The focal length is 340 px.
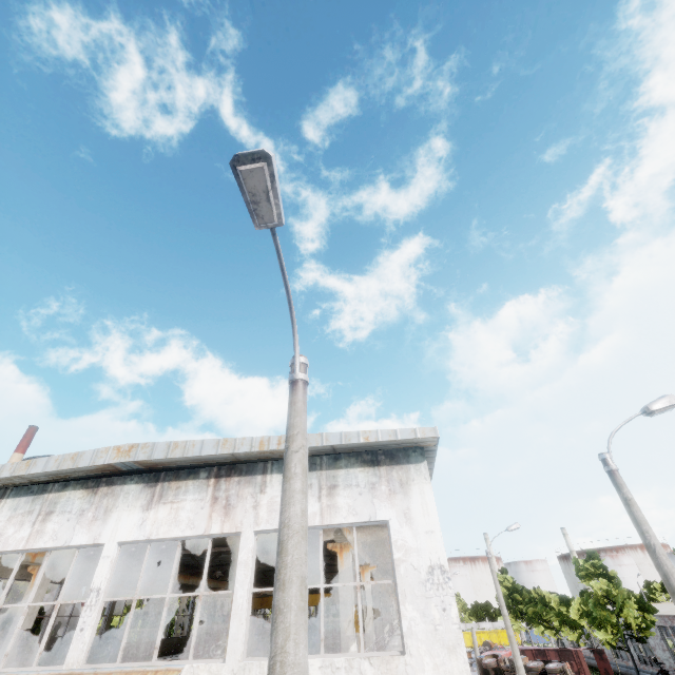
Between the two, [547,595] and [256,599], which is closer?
[256,599]

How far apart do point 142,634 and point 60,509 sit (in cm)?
1334

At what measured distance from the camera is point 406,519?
892 centimetres

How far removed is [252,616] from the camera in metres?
31.8

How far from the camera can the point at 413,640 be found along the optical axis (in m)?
7.43

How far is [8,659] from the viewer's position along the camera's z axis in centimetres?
1199

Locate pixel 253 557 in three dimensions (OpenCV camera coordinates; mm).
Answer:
(-2253, 5910, 9070)

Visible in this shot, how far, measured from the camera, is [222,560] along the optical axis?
27.3 m

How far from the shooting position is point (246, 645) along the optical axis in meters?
7.95

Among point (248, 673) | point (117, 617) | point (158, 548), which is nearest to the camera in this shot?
point (248, 673)

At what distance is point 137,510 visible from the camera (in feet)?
33.4

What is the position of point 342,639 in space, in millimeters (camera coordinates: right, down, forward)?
(153, 9737, 10875)

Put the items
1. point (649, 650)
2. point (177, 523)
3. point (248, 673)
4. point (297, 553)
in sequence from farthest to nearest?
point (649, 650), point (177, 523), point (248, 673), point (297, 553)

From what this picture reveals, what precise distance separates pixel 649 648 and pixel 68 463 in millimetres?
74373

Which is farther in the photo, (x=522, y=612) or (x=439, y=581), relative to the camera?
(x=522, y=612)

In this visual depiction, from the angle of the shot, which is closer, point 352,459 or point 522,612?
point 352,459

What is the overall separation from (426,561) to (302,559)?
654cm

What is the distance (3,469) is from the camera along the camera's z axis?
11117 millimetres

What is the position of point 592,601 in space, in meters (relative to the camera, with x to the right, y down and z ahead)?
(22.52, 23.36, 29.84)

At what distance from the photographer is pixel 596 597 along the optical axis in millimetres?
29859

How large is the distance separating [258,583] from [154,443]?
39.9 m

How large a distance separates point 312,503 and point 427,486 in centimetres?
325

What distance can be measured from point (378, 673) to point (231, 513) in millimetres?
5118
